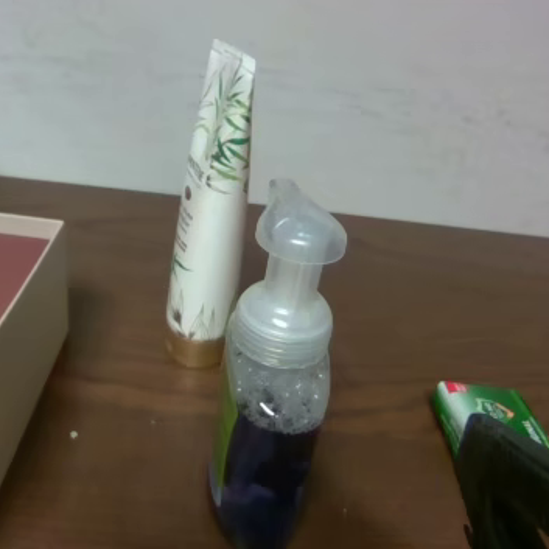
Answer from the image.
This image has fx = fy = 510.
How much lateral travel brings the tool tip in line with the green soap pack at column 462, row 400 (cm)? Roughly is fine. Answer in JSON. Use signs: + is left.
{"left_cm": -16}
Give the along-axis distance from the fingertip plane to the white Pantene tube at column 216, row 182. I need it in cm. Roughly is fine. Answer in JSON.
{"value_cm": 21}
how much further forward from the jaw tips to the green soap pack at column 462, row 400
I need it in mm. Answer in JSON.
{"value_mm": 185}
